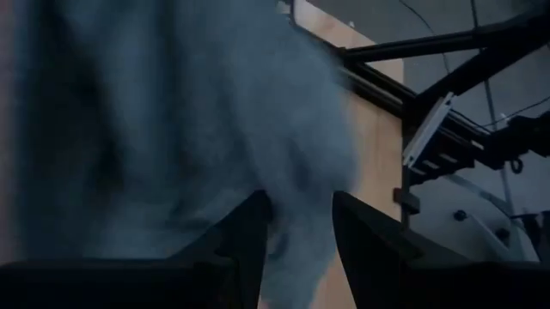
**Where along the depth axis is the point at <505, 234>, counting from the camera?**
1791 millimetres.

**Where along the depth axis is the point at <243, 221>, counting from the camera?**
77 millimetres.

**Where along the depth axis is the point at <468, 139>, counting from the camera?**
619 millimetres.

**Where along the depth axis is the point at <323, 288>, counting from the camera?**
372 millimetres.

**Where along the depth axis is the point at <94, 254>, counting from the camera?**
168 millimetres.

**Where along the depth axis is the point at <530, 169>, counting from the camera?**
2284 millimetres.

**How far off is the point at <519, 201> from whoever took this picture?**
2036 millimetres.

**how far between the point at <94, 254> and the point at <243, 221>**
142 millimetres.

